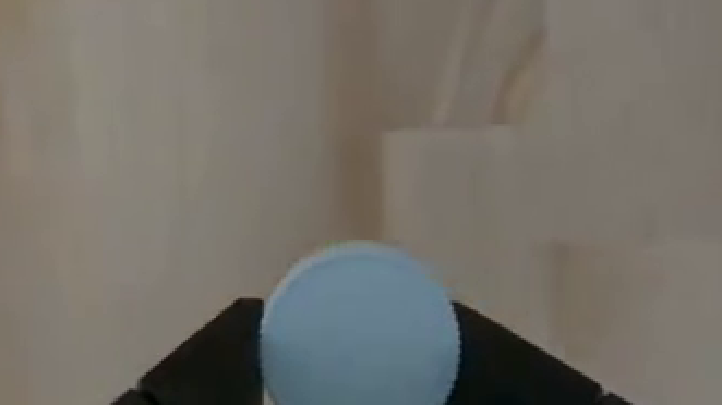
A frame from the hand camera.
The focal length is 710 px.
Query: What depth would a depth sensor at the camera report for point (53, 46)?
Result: About 0.211 m.
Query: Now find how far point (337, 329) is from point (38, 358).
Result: About 0.162 m.
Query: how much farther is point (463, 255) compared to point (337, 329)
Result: About 0.116 m.
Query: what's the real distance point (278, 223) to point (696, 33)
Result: About 0.128 m.
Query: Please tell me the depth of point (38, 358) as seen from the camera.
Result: About 0.215 m.
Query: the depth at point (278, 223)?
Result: About 0.210 m.
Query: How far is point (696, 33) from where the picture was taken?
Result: About 0.204 m.
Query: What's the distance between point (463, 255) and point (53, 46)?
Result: About 0.140 m.
